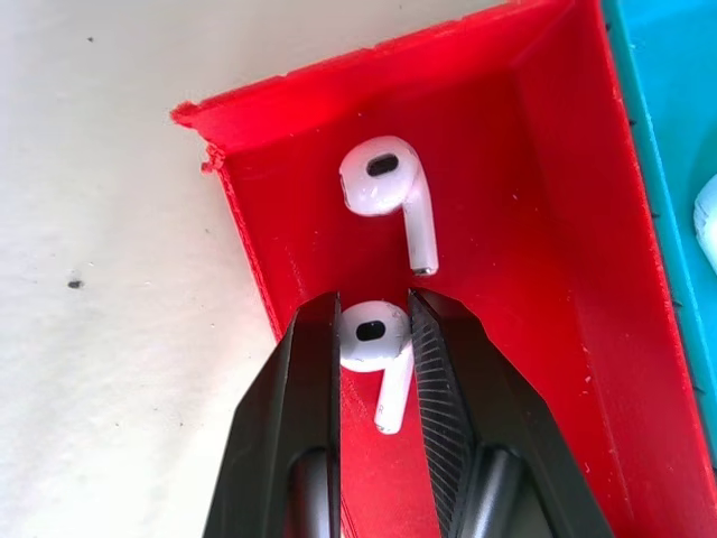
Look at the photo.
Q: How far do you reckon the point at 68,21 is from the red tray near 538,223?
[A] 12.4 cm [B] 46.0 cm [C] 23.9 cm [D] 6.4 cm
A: [A] 12.4 cm
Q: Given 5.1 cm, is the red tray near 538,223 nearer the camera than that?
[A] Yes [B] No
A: [B] No
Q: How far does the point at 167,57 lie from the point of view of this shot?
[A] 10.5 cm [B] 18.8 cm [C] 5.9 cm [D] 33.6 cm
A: [A] 10.5 cm
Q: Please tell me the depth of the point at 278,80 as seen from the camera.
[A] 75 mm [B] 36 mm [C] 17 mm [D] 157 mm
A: [A] 75 mm
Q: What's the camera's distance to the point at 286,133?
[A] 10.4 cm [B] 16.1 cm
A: [A] 10.4 cm
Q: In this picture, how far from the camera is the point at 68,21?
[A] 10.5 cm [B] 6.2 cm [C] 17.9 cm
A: [A] 10.5 cm
